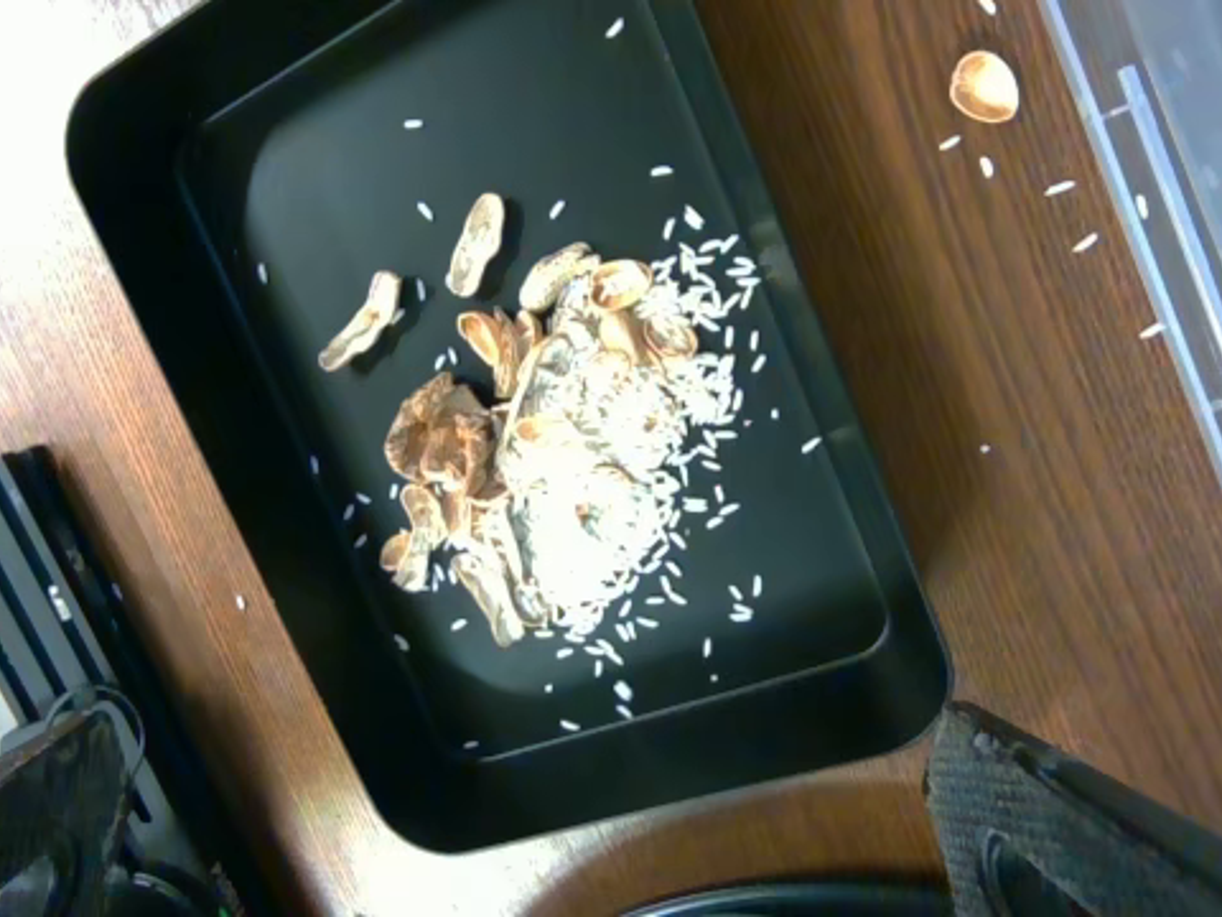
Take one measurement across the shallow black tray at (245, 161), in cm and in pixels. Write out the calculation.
Physical size ≈ 18.8 cm
Opposite edges: (230, 503), (795, 278)
Apparent size = √((795 − 230)² + (503 − 278)²) = 608 px
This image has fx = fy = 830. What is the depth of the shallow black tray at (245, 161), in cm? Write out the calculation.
Distance from the camera = focal length × physical size ÷ apparent size = 830 × 18.8 ÷ 608 = 25.7 cm
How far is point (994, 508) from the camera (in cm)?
24.8
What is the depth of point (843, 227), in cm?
24.1
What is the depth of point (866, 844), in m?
0.281
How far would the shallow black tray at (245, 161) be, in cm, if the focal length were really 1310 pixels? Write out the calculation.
Distance from the camera = focal length × physical size ÷ apparent size = 1310 × 18.8 ÷ 608 = 40.5 cm
